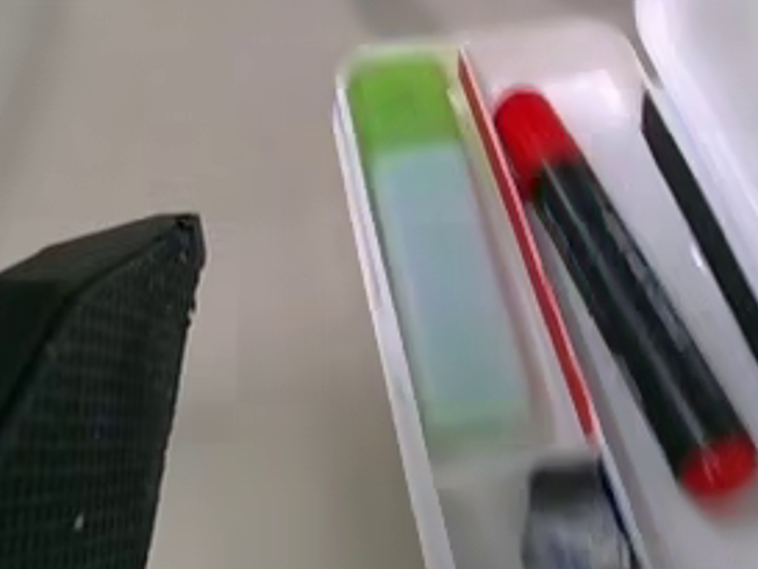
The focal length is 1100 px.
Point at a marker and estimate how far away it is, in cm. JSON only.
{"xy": [703, 439], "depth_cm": 22.6}
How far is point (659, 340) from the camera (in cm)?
24.4
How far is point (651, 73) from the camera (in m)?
0.335
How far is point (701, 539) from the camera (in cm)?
21.9
